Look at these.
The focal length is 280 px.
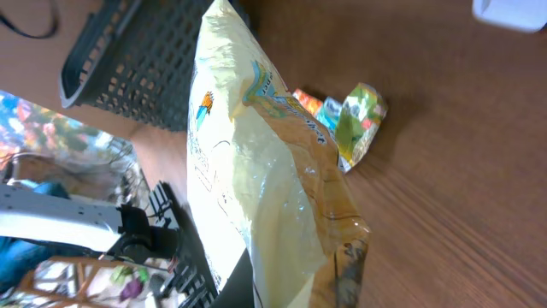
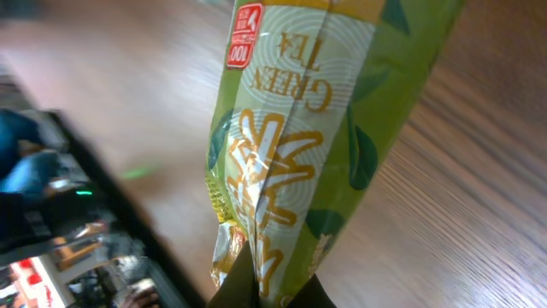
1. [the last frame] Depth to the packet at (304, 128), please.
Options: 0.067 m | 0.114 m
0.067 m
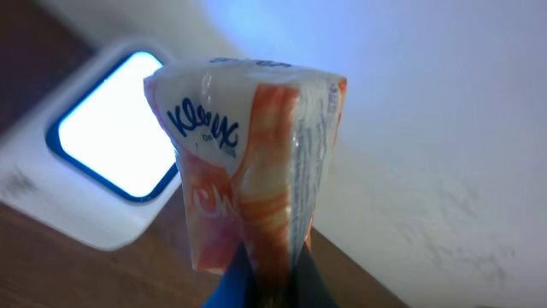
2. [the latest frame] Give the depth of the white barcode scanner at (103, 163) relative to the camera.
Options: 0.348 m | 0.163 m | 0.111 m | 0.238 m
0.163 m
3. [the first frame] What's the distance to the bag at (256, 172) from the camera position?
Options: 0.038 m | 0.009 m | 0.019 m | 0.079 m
0.079 m
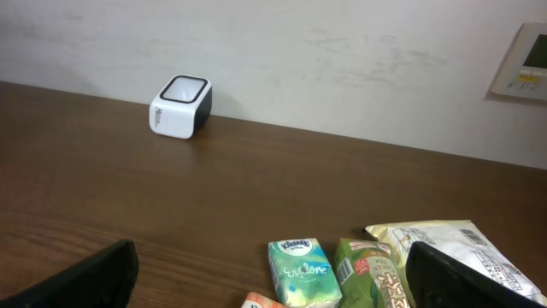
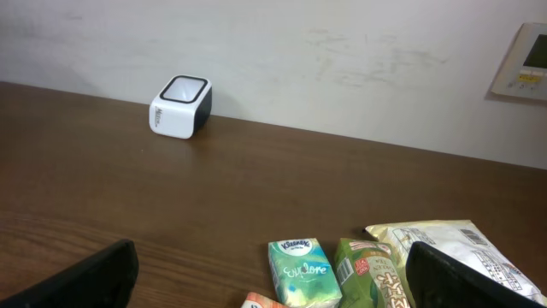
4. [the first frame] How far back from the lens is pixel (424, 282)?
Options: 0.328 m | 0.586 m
0.328 m
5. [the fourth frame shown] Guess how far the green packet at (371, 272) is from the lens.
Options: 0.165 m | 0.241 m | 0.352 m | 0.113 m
0.241 m
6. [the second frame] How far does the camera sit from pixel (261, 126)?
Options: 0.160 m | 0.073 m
0.073 m
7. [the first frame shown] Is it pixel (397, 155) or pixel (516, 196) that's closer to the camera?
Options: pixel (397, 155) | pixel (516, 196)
pixel (516, 196)
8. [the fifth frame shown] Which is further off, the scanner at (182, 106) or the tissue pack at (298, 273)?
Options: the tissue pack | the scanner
the scanner
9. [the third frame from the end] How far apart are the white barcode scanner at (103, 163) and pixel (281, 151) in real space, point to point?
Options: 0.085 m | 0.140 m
0.140 m
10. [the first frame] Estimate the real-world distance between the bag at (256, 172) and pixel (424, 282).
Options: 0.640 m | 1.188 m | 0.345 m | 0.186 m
0.345 m
